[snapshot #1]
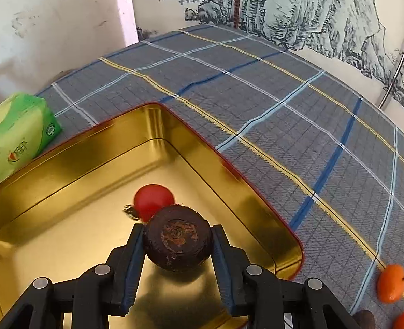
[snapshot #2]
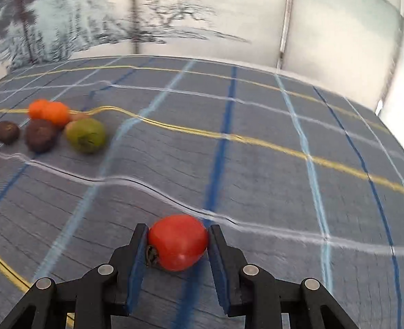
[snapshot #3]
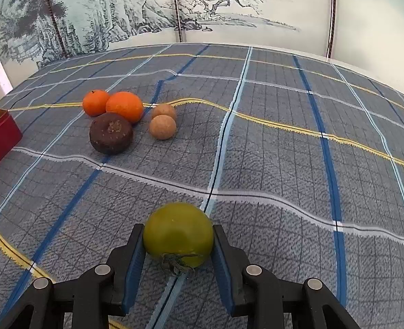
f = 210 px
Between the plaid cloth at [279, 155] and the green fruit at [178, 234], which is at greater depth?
The plaid cloth.
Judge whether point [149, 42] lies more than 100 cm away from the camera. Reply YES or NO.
NO.
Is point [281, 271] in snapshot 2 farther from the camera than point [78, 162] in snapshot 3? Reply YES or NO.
NO.
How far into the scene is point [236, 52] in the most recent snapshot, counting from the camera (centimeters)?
Roughly 41.9 cm.
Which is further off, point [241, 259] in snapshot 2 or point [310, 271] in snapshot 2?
Point [310, 271] in snapshot 2.
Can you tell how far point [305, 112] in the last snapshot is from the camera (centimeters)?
Roughly 23.5 cm.
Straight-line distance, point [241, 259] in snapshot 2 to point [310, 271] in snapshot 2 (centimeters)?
Roughly 8.5 cm.
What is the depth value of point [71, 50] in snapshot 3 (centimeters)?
Roughly 65.1 cm.
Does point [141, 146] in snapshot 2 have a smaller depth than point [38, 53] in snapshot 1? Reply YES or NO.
YES.
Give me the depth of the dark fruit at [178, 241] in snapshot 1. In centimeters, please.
Roughly 10.1 cm.
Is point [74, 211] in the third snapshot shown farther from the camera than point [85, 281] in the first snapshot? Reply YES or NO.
YES.
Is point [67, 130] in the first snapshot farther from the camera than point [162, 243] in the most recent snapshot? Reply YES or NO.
YES.
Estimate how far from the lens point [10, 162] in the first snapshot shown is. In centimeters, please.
Roughly 15.5 cm.
